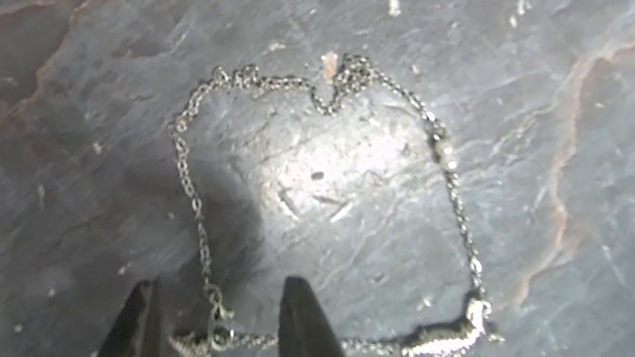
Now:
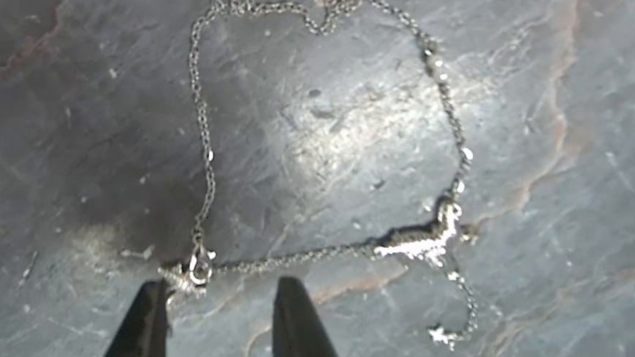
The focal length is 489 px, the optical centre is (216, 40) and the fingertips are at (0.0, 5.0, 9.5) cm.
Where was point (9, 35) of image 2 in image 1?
out of view
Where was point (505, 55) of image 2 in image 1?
[510, 143]
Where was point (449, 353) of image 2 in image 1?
out of view
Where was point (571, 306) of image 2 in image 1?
out of view
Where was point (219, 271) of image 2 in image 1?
out of view
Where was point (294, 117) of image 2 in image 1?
[295, 202]
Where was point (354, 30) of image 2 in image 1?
[363, 111]
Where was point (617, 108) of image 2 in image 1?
[614, 201]
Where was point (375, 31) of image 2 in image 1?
[384, 113]
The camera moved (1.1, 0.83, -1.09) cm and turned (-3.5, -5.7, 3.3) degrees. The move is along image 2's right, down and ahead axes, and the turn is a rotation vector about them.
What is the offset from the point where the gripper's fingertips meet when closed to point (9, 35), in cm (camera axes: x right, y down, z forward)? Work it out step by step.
Match in image 1: out of view, so can't triangulate
Estimated depth ≈ 11.0 cm
Right of the camera = (x − centre x) × depth / focal length = (9 − 216) × 11.0 / 489 = -4.7 cm
Down from the camera = (y − centre y) × depth / focal length = (35 − 40) × 11.0 / 489 = -0.1 cm
Offset = (right, down, depth) − fingertips = (-4.7, -0.1, 11.0) − (0.0, 5.0, 9.5) = (-4.7, -5.1, 1.5) cm
Between the fingers? no
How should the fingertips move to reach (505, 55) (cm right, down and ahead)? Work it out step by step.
Match in image 1: (510, 143)
Lens distortion: small
Corrected for the turn = (510, 143) rotated by (3.5, 5.7, -3.3) degrees = (582, 99)
Parallax in x = 582 − 505 = 77 px
Pixels from centre = 582 − 216 = 366 px
Depth = (focal length × move right − pixels from centre × move ahead) / parallax = (489 × 1.1 − 366 × (-1.09)) / 77 = (537.9 − (-398.94)) / 77 = 936.84 / 77 = 12.2 cm
Right of the camera = (x − centre x) × depth / focal length = (505 − 216) × 12.2 / 489 = 7.2 cm
Down from the camera = (y − centre y) × depth / focal length = (55 − 40) × 12.2 / 489 = 0.4 cm
Offset = (right, down, depth) − fingertips = (7.2, 0.4, 12.2) − (0.0, 5.0, 9.5) = (7.2, -4.6, 2.7) cm
Between the fingers? no
